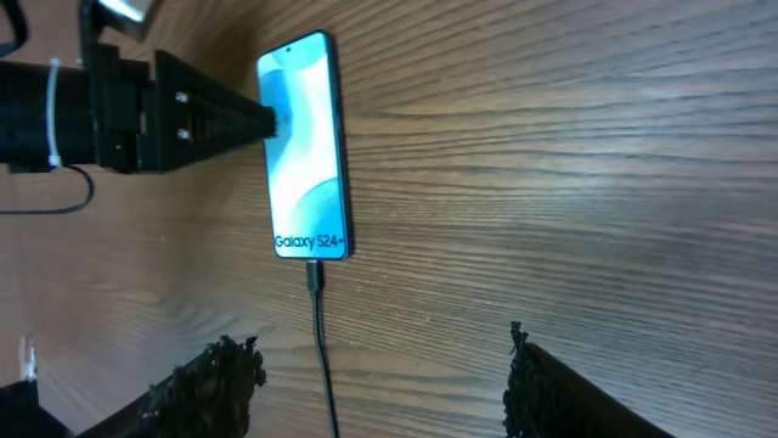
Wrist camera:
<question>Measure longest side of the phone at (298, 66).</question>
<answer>15.5 centimeters</answer>
